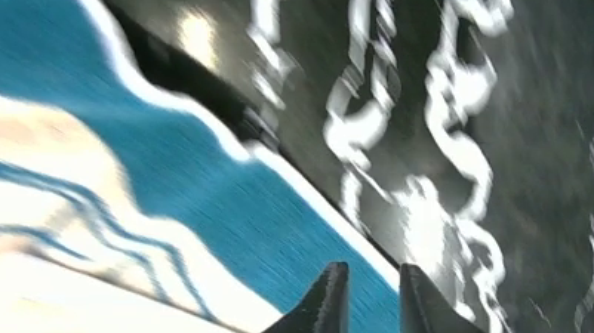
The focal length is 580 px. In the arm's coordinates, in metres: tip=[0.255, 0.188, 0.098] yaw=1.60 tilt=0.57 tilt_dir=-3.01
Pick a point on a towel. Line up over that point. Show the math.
Towel: at (45, 153)
Where the gripper would land: (390, 184)
Error right in the picture ~ -0.143 m
Error up in the picture ~ 0.014 m
Picture right, in the arm's axes = (cos(yaw), sin(yaw)) = (cos(1.60), sin(1.60)) = (-0.029, 1.000)
Picture up, in the arm's axes = (-sin(yaw), cos(yaw)) = (-1.000, -0.029)
Move = error right * picture right + error up * picture up = -0.143 * (-0.029, 1.000) + 0.014 * (-1.000, -0.029) = (-0.010, -0.143) m
Goal = tip + move = (0.255, 0.188) + (-0.010, -0.143) = (0.245, 0.045) m
Length of the move = sqrt((-0.010)**2 + (-0.143)**2) = 0.143 m
Lined up already (within 0.02 m)? 0.143 >= 0.02, so no
